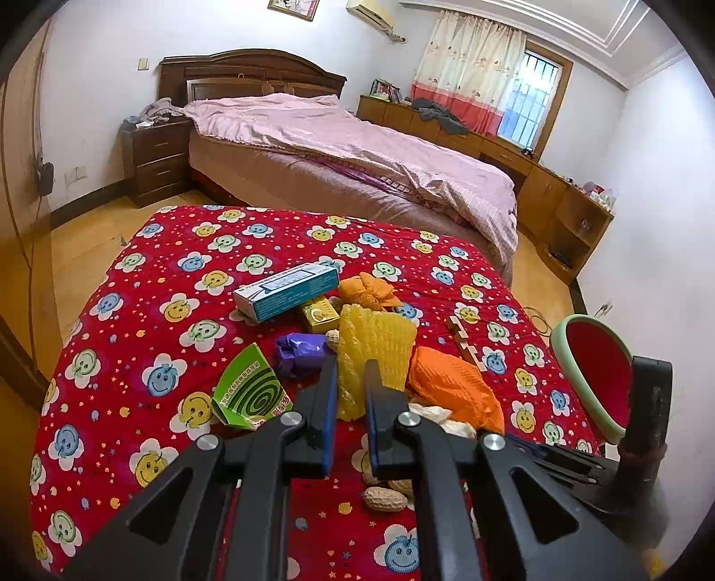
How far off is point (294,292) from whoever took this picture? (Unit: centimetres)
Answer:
The camera is 23.0 centimetres from point (294,292).
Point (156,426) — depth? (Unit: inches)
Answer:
Close to 5.5 inches.
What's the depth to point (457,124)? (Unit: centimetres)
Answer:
That's 252.8 centimetres.
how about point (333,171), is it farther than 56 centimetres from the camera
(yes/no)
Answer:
yes
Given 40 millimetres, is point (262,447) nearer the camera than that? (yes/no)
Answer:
no
